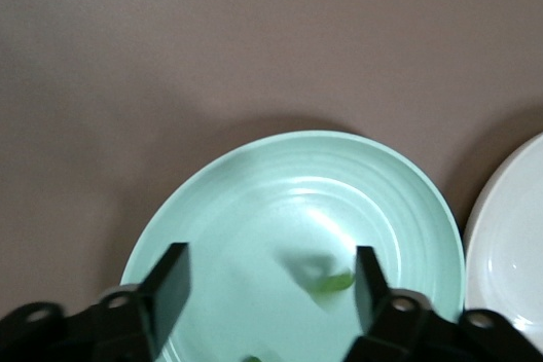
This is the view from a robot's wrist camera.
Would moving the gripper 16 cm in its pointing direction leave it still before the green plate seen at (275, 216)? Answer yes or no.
No.
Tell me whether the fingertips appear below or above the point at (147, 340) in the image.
Above.
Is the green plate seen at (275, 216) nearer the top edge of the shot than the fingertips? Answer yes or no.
Yes.
